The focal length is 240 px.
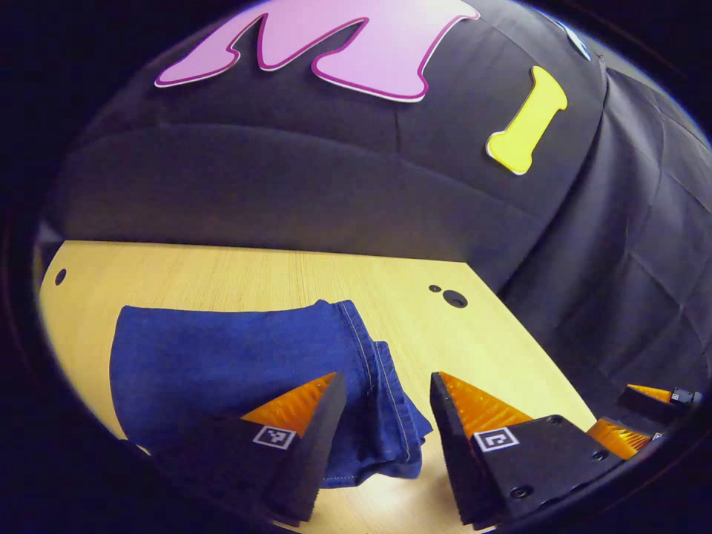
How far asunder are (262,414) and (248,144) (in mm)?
303

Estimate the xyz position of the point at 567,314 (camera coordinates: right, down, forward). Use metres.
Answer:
(0.603, 0.156, 0.472)

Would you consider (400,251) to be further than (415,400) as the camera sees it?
Yes

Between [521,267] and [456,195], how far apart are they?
0.44m

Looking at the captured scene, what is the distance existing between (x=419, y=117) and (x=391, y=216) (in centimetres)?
19.4

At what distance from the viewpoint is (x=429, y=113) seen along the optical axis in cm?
23.9

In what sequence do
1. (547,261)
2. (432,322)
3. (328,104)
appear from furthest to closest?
(547,261) > (432,322) > (328,104)

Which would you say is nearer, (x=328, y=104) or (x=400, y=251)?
(x=328, y=104)

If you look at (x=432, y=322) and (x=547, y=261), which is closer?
(x=432, y=322)

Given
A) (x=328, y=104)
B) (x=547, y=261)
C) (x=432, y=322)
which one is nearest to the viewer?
(x=328, y=104)

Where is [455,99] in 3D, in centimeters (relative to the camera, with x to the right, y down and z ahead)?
(12.0, -25.7, 22.1)

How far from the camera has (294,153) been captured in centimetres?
26.3

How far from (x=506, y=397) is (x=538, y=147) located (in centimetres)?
48.9

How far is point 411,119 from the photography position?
245mm

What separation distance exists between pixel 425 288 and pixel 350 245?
17.2 centimetres

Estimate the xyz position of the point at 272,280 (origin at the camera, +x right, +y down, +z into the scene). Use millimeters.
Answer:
(-140, 25, 378)

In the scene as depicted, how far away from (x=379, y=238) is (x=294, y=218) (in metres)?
0.16

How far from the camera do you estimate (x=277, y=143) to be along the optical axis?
9.68 inches

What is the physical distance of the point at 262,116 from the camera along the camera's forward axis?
20.9 centimetres

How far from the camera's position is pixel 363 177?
0.32 m

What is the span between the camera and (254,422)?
0.236 feet

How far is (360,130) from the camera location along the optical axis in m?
0.25

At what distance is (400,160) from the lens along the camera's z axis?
0.30 m
